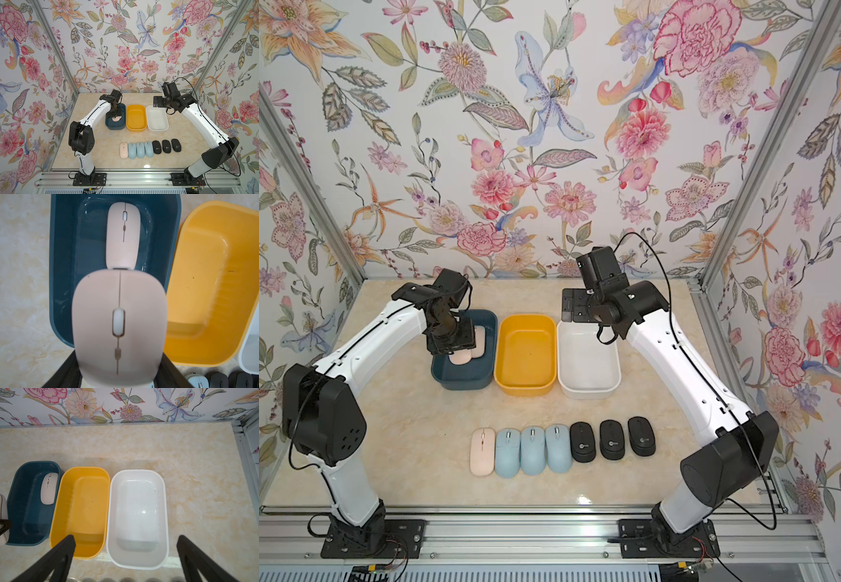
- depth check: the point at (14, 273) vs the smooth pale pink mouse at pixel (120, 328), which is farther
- The point at (14, 273).
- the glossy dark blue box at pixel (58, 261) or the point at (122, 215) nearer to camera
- The glossy dark blue box at pixel (58, 261).
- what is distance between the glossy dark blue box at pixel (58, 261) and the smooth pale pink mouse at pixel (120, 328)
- 13.8 centimeters.
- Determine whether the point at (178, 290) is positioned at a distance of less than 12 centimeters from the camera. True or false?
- False.
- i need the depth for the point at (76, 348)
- 6.2 centimeters.
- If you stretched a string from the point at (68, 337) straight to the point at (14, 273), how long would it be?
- 15.2 centimeters.
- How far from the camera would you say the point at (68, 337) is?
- 16.1 centimeters.
